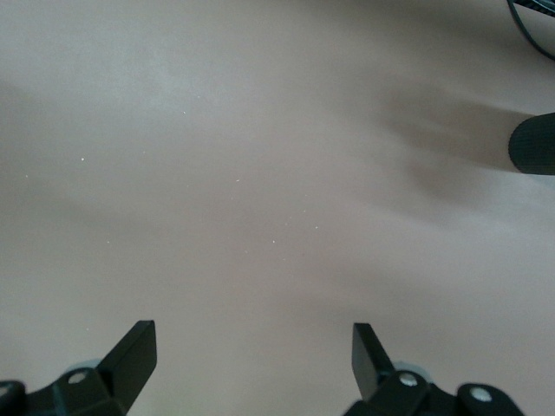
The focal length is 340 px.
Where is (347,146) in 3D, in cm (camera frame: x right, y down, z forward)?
(11.2, -10.5, 55.7)

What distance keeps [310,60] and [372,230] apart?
301 millimetres

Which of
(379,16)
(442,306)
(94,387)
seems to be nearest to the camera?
(94,387)

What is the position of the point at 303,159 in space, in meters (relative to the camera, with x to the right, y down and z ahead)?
(0.039, -0.084, 0.560)

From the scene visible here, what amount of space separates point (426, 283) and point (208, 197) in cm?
41.0

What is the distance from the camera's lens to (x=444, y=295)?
1.949 feet

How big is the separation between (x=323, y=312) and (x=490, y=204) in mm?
342

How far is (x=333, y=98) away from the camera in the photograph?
0.545 meters

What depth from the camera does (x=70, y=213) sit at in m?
0.576

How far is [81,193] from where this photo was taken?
571mm

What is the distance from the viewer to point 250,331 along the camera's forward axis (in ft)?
1.989

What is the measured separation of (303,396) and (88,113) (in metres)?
0.630

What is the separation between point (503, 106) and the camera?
54.5cm

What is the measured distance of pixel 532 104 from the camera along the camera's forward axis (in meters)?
0.545

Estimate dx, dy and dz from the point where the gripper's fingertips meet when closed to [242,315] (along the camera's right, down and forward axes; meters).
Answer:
(-0.056, 0.130, 0.438)

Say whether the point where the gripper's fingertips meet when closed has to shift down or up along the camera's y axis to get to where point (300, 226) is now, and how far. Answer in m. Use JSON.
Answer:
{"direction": "up", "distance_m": 0.030}

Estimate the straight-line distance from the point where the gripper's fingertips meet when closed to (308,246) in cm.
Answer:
42.3

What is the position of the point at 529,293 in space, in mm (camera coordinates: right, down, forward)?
(445, 150, 592)

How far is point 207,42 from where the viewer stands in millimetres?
533

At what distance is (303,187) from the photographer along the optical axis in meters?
0.567

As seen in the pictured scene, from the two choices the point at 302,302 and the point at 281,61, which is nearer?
the point at 281,61

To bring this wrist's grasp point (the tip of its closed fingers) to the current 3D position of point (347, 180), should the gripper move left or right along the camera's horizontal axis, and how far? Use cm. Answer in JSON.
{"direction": "right", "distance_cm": 12.4}

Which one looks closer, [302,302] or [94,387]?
[94,387]

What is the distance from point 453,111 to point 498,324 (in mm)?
390

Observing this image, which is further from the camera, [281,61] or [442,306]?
[442,306]

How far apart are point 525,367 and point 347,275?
14.94 inches

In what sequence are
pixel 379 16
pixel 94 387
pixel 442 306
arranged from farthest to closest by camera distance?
pixel 442 306 > pixel 379 16 > pixel 94 387
